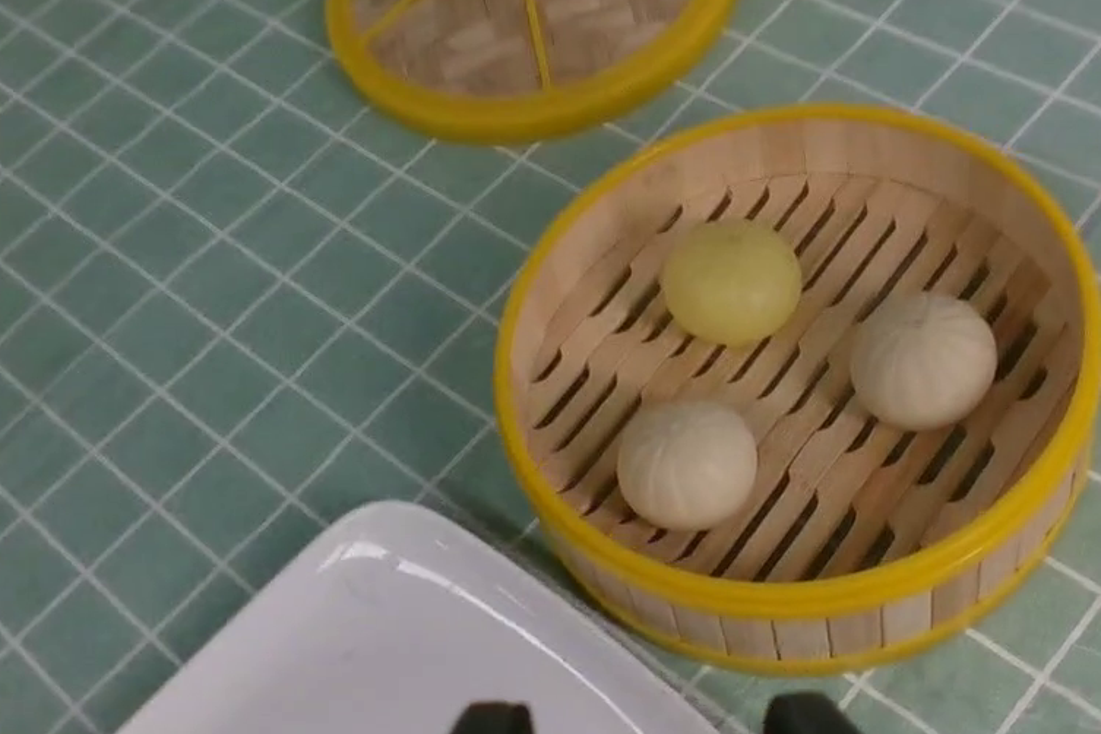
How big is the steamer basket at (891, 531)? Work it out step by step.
Actual size ~ 22.1 cm
Edge pixels: (494, 389), (1100, 389)
Apparent size = 1100 - 494 = 606 px
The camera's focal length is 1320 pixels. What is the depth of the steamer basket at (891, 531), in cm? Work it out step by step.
Distance from the camera = focal length * actual size / apparent size = 1320 * 22.1 / 606 = 48.1 cm
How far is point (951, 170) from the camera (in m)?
0.541
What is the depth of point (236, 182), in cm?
71.5
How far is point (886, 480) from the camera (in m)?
0.503
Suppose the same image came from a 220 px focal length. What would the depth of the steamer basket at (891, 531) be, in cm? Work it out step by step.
Distance from the camera = focal length * actual size / apparent size = 220 * 22.1 / 606 = 8.0 cm
